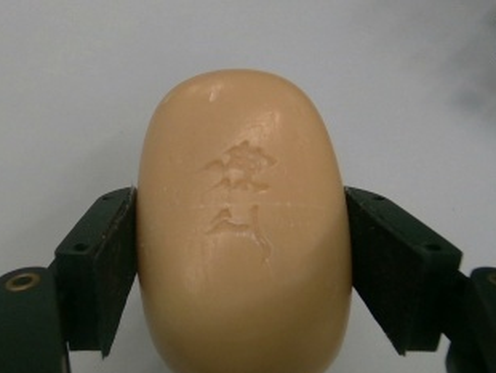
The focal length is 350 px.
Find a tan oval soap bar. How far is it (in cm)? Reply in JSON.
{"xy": [245, 272], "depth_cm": 7.8}
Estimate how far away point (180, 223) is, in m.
0.08
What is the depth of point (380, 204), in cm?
8.7
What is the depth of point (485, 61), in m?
0.22
